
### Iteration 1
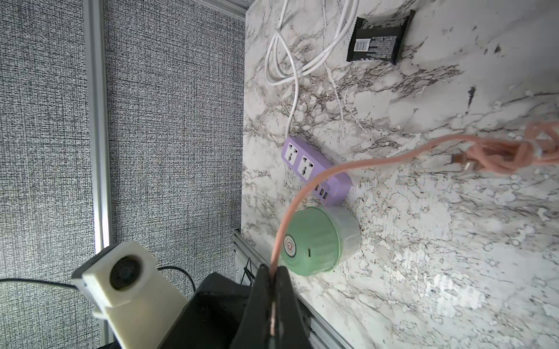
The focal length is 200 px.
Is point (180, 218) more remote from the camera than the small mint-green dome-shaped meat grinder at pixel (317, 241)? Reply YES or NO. YES
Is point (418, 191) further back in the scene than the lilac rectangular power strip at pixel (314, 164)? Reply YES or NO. NO
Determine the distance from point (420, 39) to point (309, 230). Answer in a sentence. Point (420, 39) and point (309, 230) are 26.1cm apart.

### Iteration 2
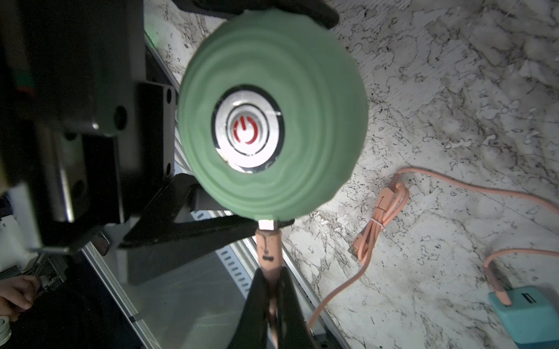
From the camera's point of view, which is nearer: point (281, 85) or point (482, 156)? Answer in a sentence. Of point (281, 85) and point (482, 156), the camera is closer to point (281, 85).
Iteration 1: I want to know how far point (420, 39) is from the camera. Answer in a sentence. The z-distance from the camera to point (420, 39) is 23.8cm.

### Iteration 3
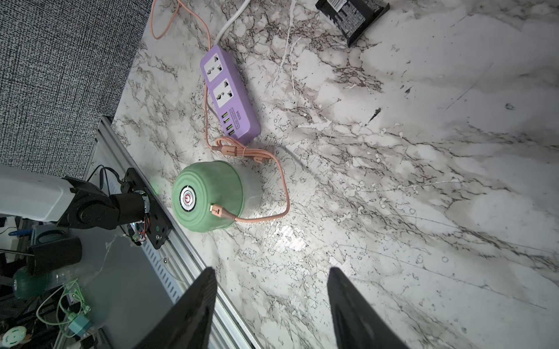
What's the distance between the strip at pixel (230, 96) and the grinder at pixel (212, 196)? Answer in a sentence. The straight-line distance between the strip at pixel (230, 96) and the grinder at pixel (212, 196) is 16.8cm.
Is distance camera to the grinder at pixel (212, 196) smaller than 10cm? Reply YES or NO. NO
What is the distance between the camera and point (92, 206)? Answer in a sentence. The range from the camera to point (92, 206) is 35.0cm.
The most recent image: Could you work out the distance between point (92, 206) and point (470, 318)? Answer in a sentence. The actual distance between point (92, 206) and point (470, 318) is close to 55.3cm.

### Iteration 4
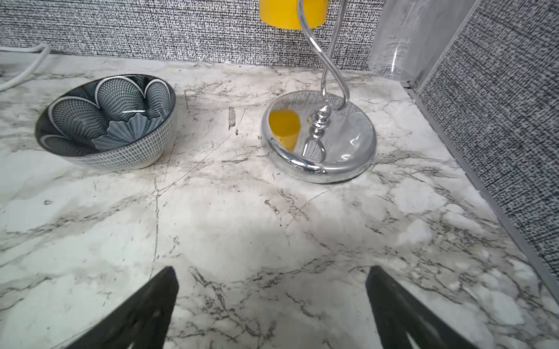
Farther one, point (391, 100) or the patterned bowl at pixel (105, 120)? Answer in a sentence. Of the pair point (391, 100) and the patterned bowl at pixel (105, 120), the one farther out is point (391, 100).
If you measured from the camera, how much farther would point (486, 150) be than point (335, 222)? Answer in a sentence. The depth gap between point (335, 222) and the farther point (486, 150) is 5.5cm.
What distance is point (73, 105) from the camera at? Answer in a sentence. From where the picture was taken, point (73, 105) is about 19.7cm away.
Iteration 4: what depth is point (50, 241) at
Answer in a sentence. Looking through the camera, point (50, 241) is about 16.8cm away.
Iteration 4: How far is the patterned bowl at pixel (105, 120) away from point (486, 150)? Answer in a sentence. The direct distance between the patterned bowl at pixel (105, 120) and point (486, 150) works out to 45.7cm.
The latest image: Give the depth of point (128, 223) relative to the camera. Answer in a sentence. The distance from the camera to point (128, 223) is 18.0cm.
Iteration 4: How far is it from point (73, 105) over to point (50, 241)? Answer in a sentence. The distance of point (73, 105) from point (50, 241) is about 12.2cm.
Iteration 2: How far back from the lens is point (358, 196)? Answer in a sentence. Relative to the camera, point (358, 196) sits at a depth of 24.2cm.
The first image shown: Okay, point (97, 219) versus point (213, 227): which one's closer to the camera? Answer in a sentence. Between point (97, 219) and point (213, 227), the lens is nearest to point (97, 219).
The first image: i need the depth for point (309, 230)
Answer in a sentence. Point (309, 230) is at a depth of 26.1cm.
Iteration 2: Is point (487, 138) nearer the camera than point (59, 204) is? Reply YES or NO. NO
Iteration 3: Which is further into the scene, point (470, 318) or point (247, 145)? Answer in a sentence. For point (470, 318) versus point (247, 145), the deeper object is point (247, 145).
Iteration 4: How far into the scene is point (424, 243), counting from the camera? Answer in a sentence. From where the picture was taken, point (424, 243) is about 18.2cm away.
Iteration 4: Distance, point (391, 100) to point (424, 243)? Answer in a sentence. The distance from point (391, 100) to point (424, 243) is 24.5cm.
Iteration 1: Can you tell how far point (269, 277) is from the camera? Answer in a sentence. The distance from the camera to point (269, 277) is 8.8cm.
